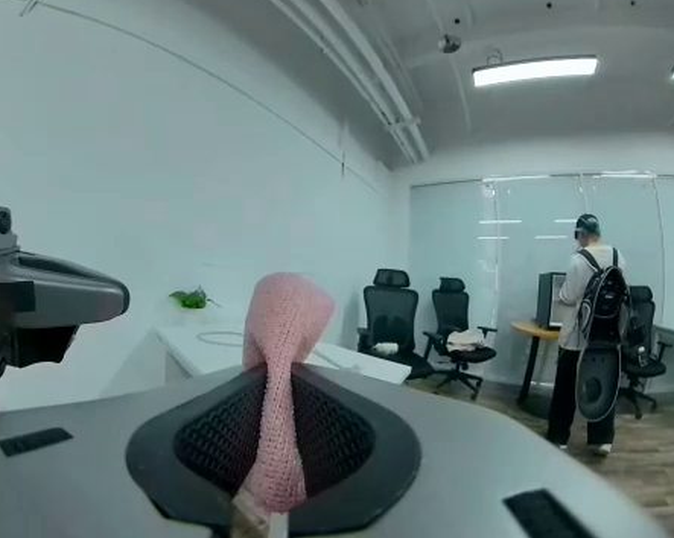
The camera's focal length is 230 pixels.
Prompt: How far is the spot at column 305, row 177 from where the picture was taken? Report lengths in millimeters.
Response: 1643

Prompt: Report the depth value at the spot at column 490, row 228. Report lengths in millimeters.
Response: 2559

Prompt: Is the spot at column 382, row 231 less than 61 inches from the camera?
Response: no

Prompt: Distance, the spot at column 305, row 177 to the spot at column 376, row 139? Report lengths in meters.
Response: 1.735

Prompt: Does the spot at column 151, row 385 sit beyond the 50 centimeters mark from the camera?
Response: yes

